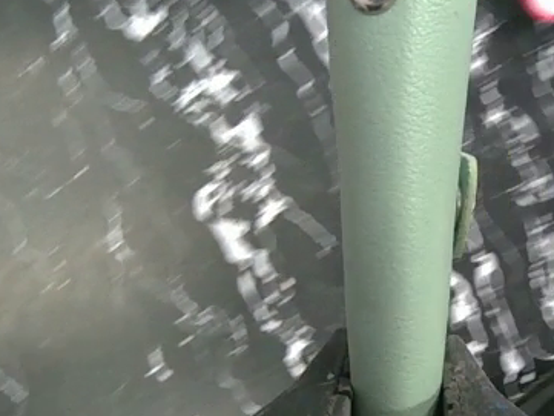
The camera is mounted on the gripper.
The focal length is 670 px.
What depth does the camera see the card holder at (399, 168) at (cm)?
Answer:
Approx. 9.2cm.
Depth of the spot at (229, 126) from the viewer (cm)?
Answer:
Approx. 41.7cm.
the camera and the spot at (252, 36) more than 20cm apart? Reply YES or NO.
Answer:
YES.
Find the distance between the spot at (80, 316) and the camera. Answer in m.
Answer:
Approx. 0.342m.
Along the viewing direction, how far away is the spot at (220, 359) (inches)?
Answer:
Approx. 14.5in.
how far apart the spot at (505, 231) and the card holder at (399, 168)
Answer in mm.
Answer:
Approx. 452mm.
